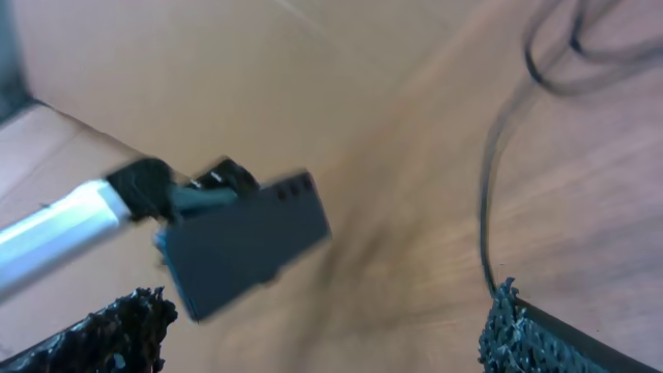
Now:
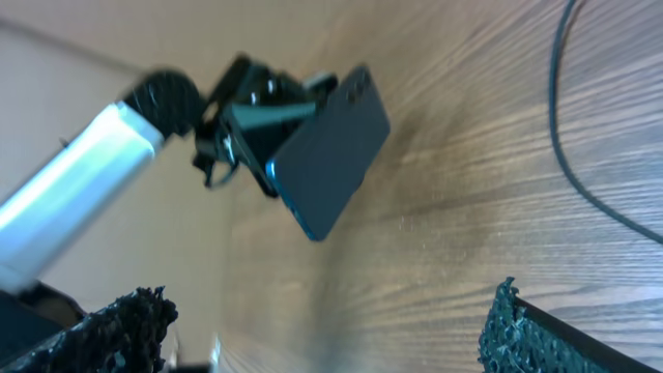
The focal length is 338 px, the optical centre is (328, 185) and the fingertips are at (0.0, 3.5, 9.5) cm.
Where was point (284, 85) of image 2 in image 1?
[230, 178]
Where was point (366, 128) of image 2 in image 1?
[295, 226]
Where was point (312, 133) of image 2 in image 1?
[221, 212]
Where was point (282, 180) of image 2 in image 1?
[171, 253]
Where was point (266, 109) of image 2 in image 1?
[201, 193]
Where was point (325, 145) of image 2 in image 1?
[235, 227]
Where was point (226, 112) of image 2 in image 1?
[171, 193]
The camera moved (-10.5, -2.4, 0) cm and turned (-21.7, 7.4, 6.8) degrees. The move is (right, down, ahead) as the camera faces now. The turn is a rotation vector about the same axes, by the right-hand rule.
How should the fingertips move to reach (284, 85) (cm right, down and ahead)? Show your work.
Match in image 1: (230, 178)
Lens distortion: small
Without the rotation = (230, 178) rotated by (21.7, -7.4, -6.8) degrees = (162, 55)
Parallax in x = 162 - 284 = -122 px
Pixels from centre = 162 - 328 = -166 px
Depth = (focal length × move right - pixels from centre × move ahead) / parallax = (338 × (-10.5) - (-166) × 0) / (-122) = (-3549 - 0) / (-122) = -3549 / (-122) = 29.1 cm
Right of the camera = (x - centre x) × depth / focal length = (284 - 328) × 29.1 / 338 = -3.8 cm
Down from the camera = (y - centre y) × depth / focal length = (85 - 185) × 29.1 / 338 = -8.6 cm
From the fingertips = (right, down, depth) - fingertips = (-3.8, -8.6, 29.1) - (0.0, 3.5, 9.5) = (-3.8, -12.1, 19.6) cm
Between the fingers? no
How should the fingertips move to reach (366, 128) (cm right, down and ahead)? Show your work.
Match in image 1: (295, 226)
Lens distortion: small
Without the rotation = (295, 226) rotated by (21.7, -7.4, -6.8) degrees = (246, 102)
Parallax in x = 246 - 366 = -120 px
Pixels from centre = 246 - 328 = -82 px
Depth = (focal length × move right - pixels from centre × move ahead) / parallax = (338 × (-10.5) - (-82) × 0) / (-120) = (-3549 - 0) / (-120) = -3549 / (-120) = 29.6 cm
Right of the camera = (x - centre x) × depth / focal length = (366 - 328) × 29.6 / 338 = 3.3 cm
Down from the camera = (y - centre y) × depth / focal length = (128 - 185) × 29.6 / 338 = -5.0 cm
From the fingertips = (right, down, depth) - fingertips = (3.3, -5.0, 29.6) - (0.0, 3.5, 9.5) = (3.3, -8.5, 20.1) cm
Between the fingers? no
